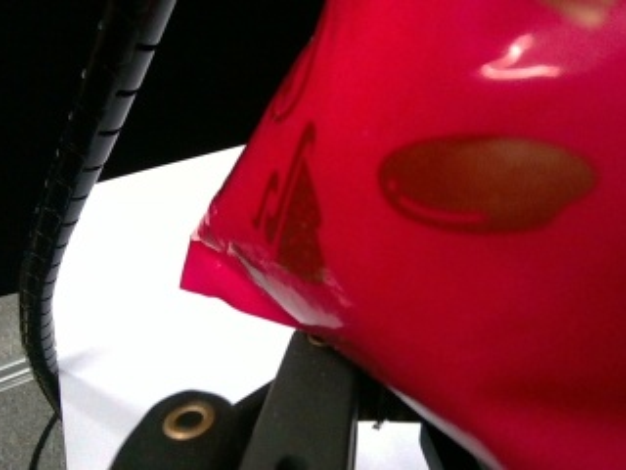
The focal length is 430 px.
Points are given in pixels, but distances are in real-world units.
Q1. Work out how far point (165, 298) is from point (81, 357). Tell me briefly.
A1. Straight line: 5.1 cm.

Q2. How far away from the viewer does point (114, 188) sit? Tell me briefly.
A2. Approximately 36.3 cm.

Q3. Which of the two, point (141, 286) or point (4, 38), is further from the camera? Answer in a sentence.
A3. It would be point (4, 38).

